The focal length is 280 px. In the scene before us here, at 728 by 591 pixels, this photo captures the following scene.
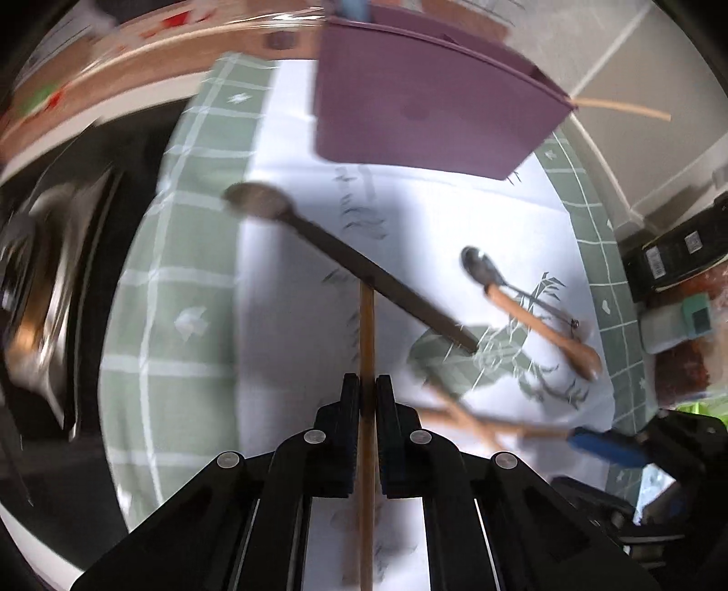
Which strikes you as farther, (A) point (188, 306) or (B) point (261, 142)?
(B) point (261, 142)

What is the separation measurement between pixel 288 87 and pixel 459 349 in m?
0.262

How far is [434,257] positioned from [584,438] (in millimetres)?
148

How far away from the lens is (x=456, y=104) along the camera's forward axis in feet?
0.433

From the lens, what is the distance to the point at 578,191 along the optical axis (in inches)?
9.35

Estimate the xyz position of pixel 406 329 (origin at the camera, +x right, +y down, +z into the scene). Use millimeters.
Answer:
(23, 12, 156)

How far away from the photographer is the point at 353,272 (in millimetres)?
157

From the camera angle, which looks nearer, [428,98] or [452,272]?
[428,98]

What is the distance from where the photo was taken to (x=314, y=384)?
13.6 centimetres

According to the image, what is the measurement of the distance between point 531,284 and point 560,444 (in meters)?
0.127

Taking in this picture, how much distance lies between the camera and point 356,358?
0.145m

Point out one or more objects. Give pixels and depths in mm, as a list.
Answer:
- white printed cloth (290, 282): 147 mm
- purple utensil holder (432, 113): 141 mm
- green gridded mat (155, 318): 109 mm
- single wooden chopstick (366, 326): 136 mm
- small metal spoon (482, 267): 180 mm
- dark long-handled spoon (345, 259): 158 mm

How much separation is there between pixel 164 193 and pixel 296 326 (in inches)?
4.62

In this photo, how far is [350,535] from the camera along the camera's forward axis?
111 mm

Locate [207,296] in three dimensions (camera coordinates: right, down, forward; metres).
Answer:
(-0.080, -0.005, 0.126)

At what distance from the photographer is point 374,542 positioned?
11.3cm

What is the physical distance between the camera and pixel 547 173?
0.245 meters

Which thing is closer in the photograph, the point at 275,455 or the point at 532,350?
the point at 275,455
